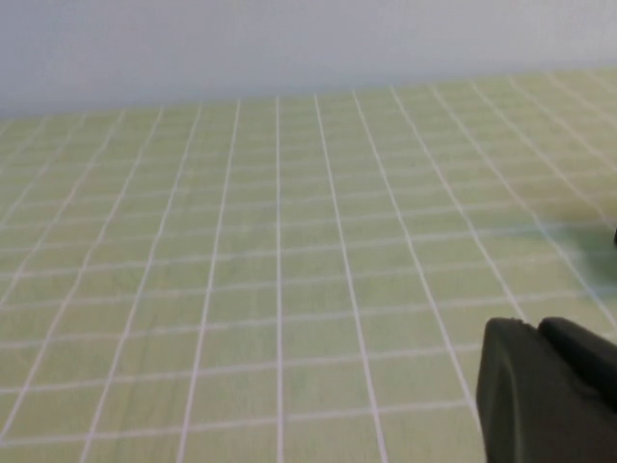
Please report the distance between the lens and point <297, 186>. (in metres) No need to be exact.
Approximately 0.55 metres.

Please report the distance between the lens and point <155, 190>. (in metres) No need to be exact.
Approximately 0.57 metres.

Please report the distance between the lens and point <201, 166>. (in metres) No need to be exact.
Approximately 0.61 metres.

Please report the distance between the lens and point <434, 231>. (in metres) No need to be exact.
Approximately 0.46 metres.

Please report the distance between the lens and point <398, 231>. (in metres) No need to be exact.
Approximately 0.46 metres.

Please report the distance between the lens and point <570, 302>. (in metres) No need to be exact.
Approximately 0.37 metres.

